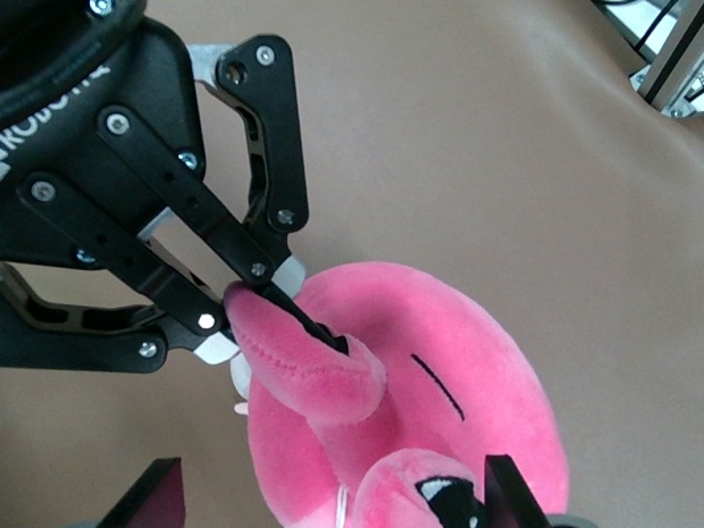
depth at point (609,481) (metres) = 0.53
further back: point (556,295) or point (401,351) = point (556,295)
point (215,426) depth (metres) = 0.64
